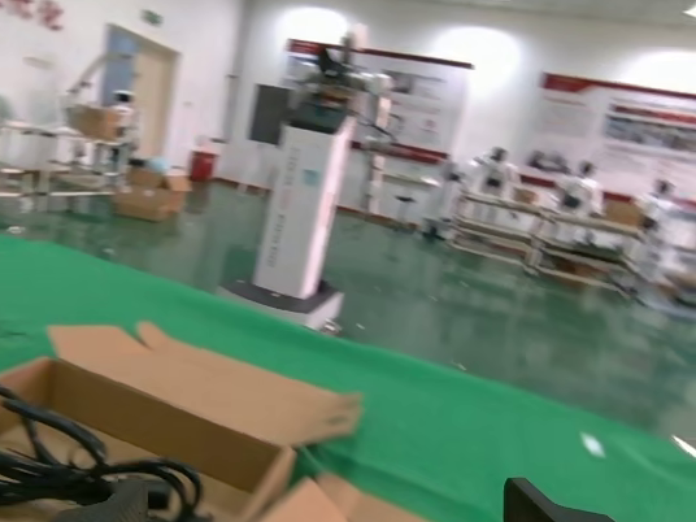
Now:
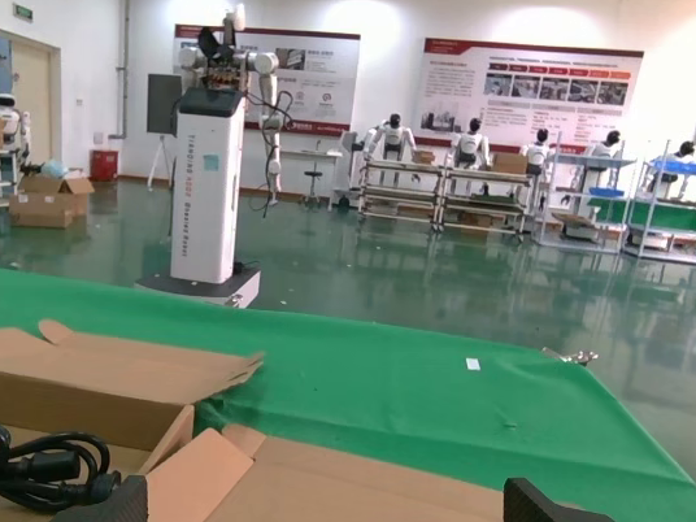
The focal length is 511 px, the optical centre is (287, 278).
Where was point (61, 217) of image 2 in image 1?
[157, 211]
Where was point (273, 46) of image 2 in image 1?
[381, 67]
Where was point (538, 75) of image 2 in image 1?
[665, 123]
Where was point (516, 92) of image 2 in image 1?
[638, 139]
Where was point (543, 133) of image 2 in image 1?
[664, 184]
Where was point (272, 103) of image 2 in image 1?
[379, 125]
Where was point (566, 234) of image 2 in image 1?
[679, 298]
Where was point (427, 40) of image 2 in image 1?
[546, 76]
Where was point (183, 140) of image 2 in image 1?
[286, 153]
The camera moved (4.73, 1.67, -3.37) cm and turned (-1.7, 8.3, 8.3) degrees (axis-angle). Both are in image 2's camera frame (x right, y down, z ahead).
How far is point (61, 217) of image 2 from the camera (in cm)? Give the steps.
Match in image 1: (157, 211)
Lens distortion: small
Corrected for the turn = (157, 211) rotated by (1.7, -8.3, -8.3) degrees = (64, 218)
Parallax in x = 64 − 61 = 3 px, too small to triangulate
Estimated depth ≈ 475.2 cm
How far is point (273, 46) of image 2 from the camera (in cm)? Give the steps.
Match in image 1: (381, 67)
Lens distortion: small
Corrected for the turn = (381, 67) rotated by (1.7, -8.3, -8.3) degrees = (275, 46)
Parallax in x = 275 − 273 = 2 px, too small to triangulate
Estimated depth ≈ 638.0 cm
